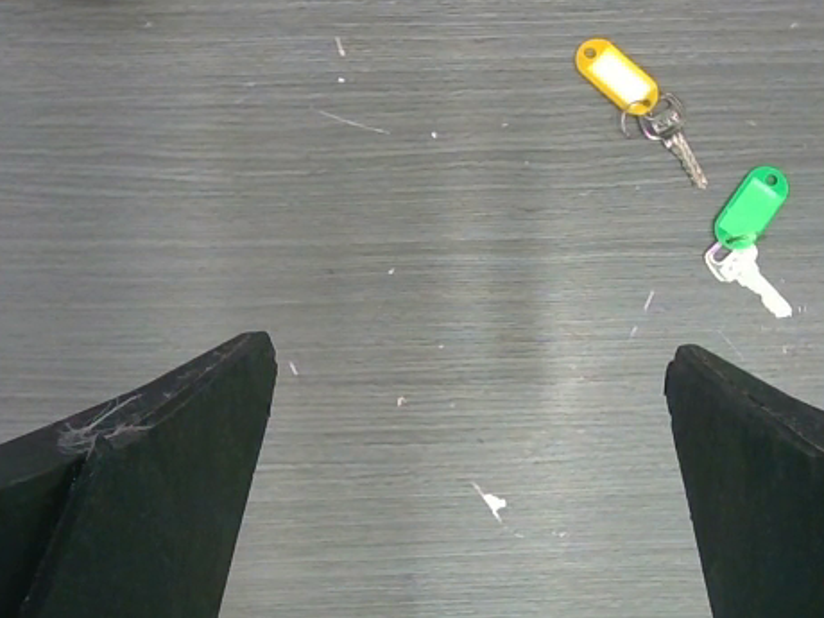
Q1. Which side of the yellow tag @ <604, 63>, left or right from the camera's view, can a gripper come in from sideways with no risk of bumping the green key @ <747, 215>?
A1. Left

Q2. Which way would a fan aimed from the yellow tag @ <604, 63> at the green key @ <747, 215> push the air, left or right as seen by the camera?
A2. Right

